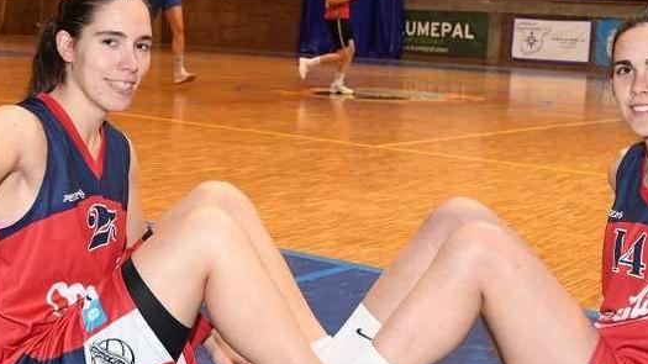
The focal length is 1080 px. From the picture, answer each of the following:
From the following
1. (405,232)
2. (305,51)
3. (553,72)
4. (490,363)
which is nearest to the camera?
(490,363)

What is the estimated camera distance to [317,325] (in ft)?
7.86

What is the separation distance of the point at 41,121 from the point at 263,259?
22.2 inches

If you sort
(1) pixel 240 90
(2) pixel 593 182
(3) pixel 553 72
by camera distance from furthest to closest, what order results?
(3) pixel 553 72
(1) pixel 240 90
(2) pixel 593 182

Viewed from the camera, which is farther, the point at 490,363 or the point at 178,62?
the point at 178,62

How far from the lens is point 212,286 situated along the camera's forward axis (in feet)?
6.72

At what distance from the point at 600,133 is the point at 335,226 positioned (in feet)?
13.6

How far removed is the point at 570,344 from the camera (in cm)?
192

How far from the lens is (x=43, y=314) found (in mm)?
2158

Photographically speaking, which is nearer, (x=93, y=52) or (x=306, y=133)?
(x=93, y=52)

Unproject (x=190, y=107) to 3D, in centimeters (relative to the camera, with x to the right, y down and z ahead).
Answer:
(-108, -60, 888)

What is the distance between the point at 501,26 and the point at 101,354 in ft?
52.5

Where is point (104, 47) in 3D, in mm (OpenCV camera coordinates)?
(-447, -274, 2235)

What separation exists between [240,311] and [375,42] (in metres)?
16.9

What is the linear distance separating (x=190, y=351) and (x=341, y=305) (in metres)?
1.12

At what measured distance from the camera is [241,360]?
259 cm

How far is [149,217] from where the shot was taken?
4.41 metres

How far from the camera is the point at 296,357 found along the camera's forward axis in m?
2.06

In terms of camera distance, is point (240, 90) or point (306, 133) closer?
point (306, 133)

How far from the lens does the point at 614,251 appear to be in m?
2.16

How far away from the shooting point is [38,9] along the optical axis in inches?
935

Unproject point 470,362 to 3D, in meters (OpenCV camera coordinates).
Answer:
(0.38, 0.47, 2.80)

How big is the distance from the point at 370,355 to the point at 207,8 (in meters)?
19.3
